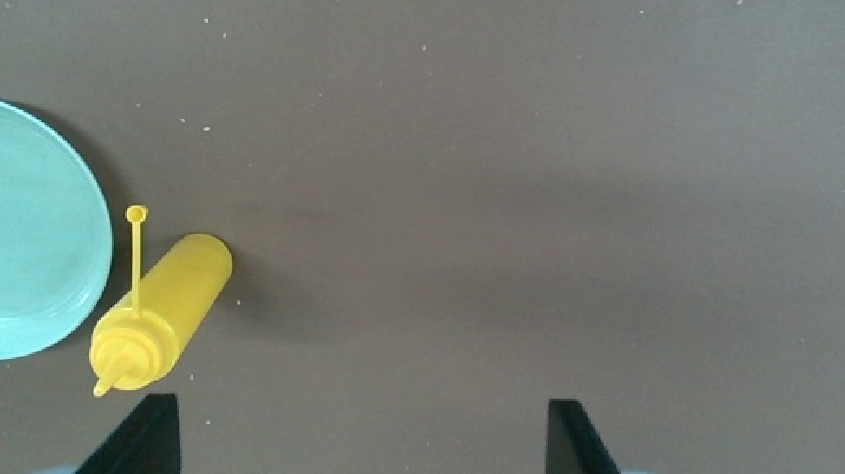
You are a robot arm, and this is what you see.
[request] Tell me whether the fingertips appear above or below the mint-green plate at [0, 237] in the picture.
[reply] The fingertips appear below the mint-green plate at [0, 237] in the picture.
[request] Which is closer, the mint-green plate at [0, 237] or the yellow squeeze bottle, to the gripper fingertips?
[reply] The yellow squeeze bottle sits closer.
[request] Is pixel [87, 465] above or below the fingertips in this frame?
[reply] In the frame, pixel [87, 465] is below the fingertips.
